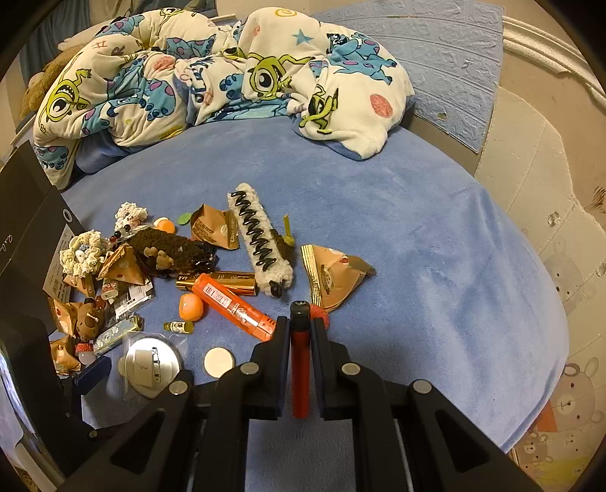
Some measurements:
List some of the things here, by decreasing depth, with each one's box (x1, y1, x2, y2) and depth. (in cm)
- small orange ball: [155, 219, 176, 234]; 24.9 cm
- brown snack wrapper: [190, 204, 239, 250]; 22.1 cm
- brown snack wrapper: [97, 244, 147, 285]; 18.4 cm
- white fluffy hair clip: [228, 183, 293, 297]; 18.0 cm
- small orange ball: [179, 293, 205, 322]; 17.7 cm
- small yellow bottle: [163, 321, 194, 334]; 17.6 cm
- orange tube package: [192, 274, 276, 341]; 17.2 cm
- brown snack wrapper: [301, 244, 376, 312]; 16.2 cm
- white round disc: [204, 347, 235, 378]; 16.2 cm

